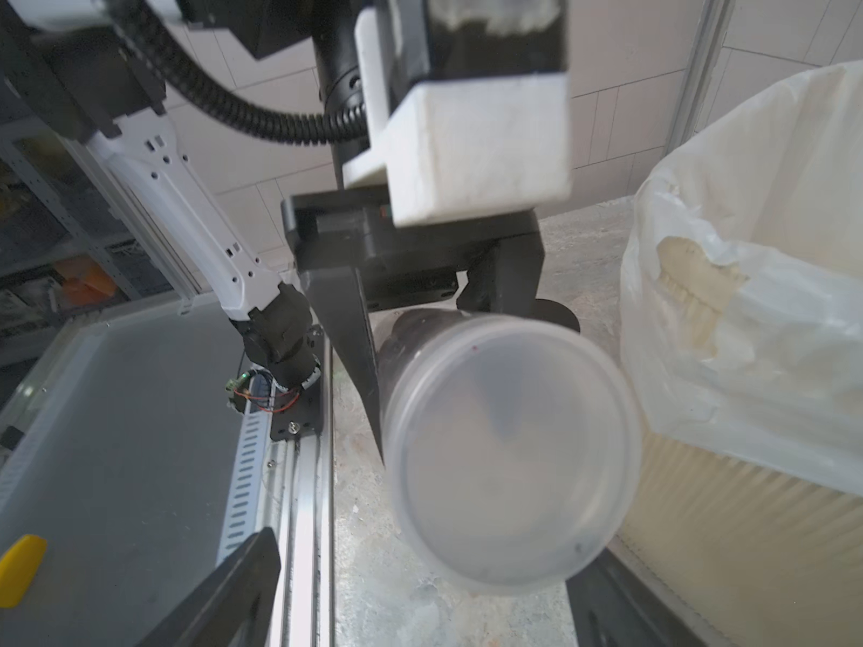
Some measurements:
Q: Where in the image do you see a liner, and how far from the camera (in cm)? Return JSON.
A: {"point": [814, 364], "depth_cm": 11.5}
